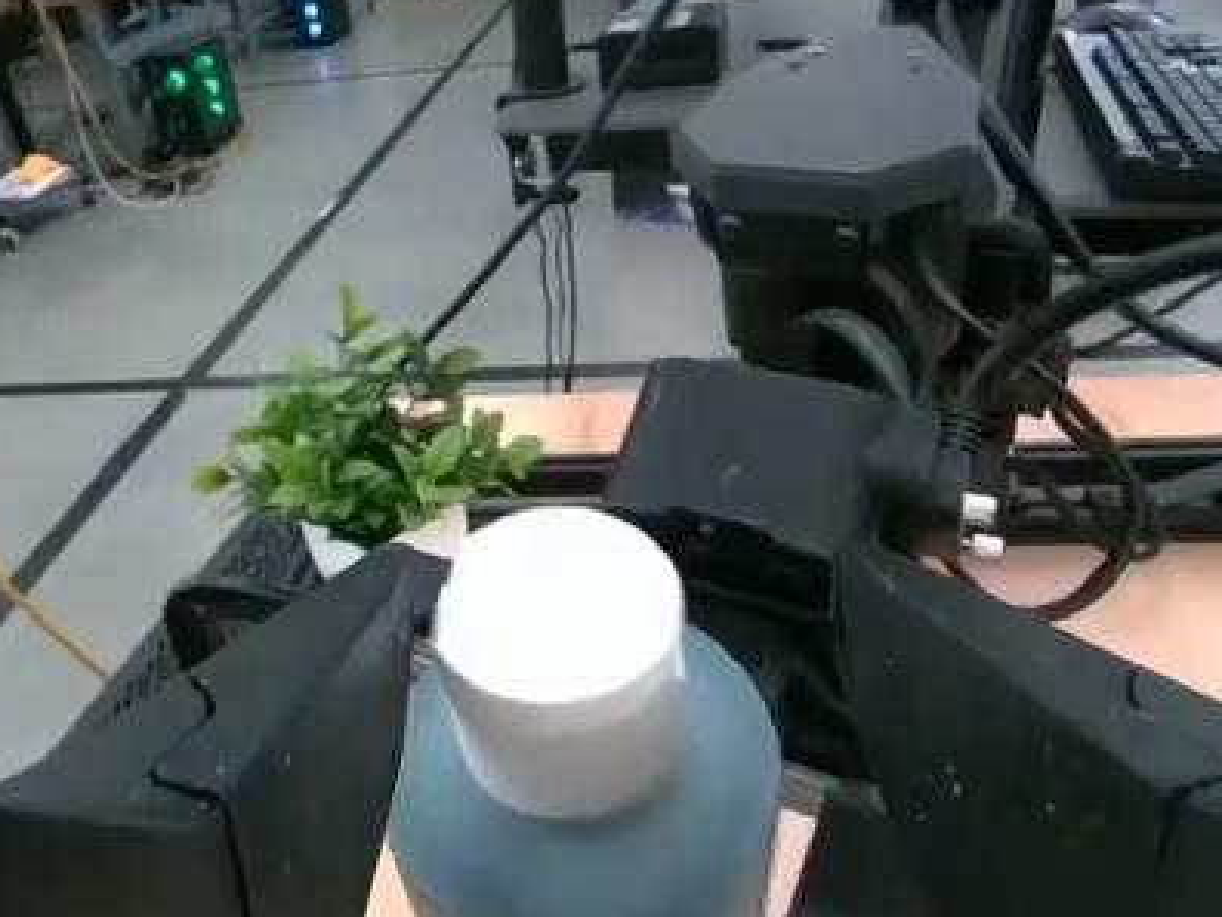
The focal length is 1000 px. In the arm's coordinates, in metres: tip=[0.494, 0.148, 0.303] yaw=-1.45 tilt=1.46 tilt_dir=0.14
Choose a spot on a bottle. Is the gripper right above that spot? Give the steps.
Bottle: pixel (584, 813)
Going straight down, the gripper lands at: (613, 577)
Error right in the image ≈ -0.006 m
Error up in the image ≈ -0.012 m
Image right, in the arm's axes = (cos(yaw), sin(yaw)) = (cos(-1.45), sin(-1.45)) = (0.121, -0.993)
Image up, in the arm's axes = (-sin(yaw), cos(yaw)) = (0.993, 0.121)
Move = error right × image right + error up × image up = -0.006 × (0.121, -0.993) + (-0.012) × (0.993, 0.121) = (-0.013, 0.005) m
New position = tip + move = (0.494, 0.148) + (-0.013, 0.005) = (0.481, 0.153) m
Distance to move = √((-0.013)² + 0.005²) = 0.014 m
Lined up (within 0.02 m)? 0.014 < 0.02, so yes
